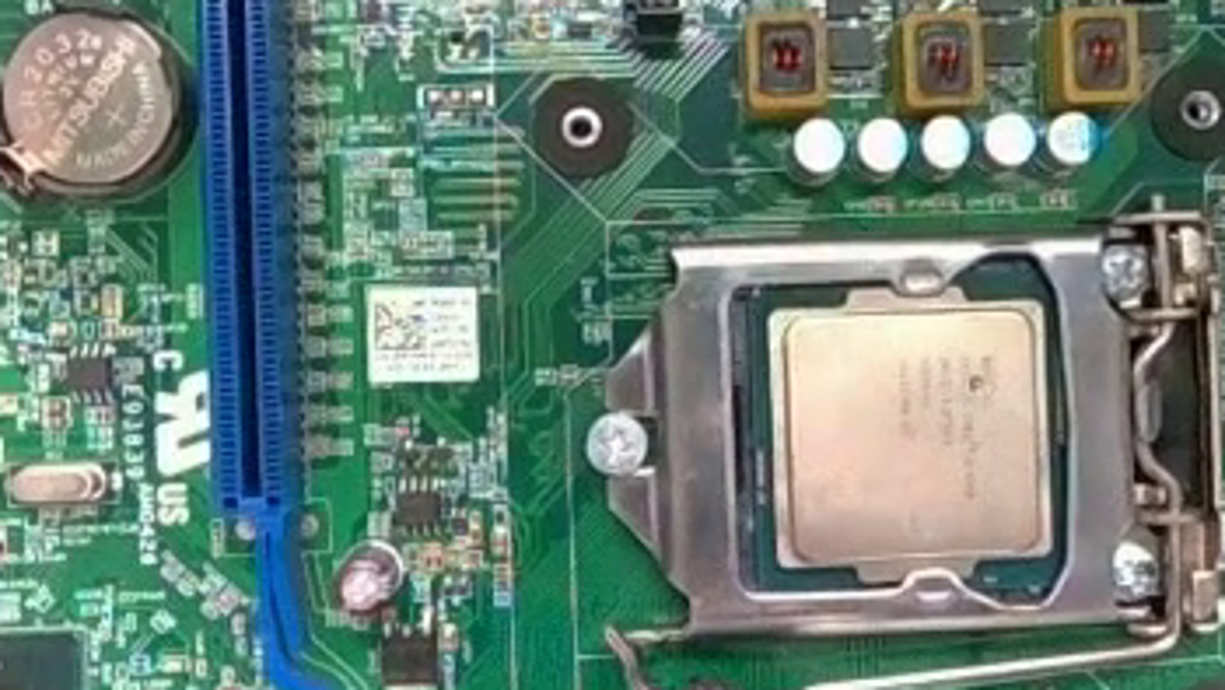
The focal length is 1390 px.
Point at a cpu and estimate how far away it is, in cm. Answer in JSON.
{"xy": [908, 439], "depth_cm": 16.2}
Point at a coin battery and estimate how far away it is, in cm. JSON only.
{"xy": [78, 92], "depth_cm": 15.8}
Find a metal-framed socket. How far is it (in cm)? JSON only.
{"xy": [691, 464], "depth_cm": 16.4}
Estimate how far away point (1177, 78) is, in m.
0.168
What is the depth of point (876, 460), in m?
0.162
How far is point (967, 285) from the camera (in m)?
0.164
